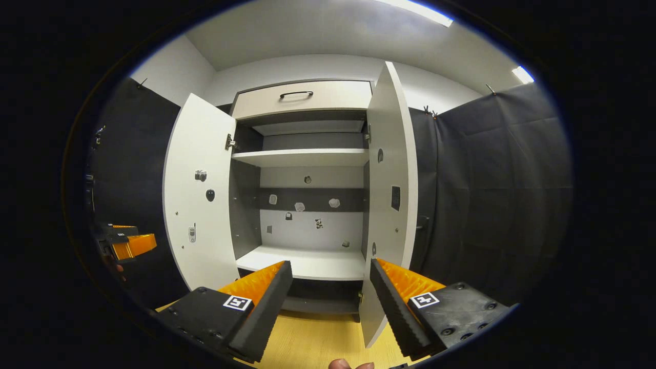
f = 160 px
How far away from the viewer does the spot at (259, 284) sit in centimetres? 9 cm
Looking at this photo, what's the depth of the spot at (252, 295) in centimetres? 7 cm
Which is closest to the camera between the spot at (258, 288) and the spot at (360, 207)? the spot at (258, 288)
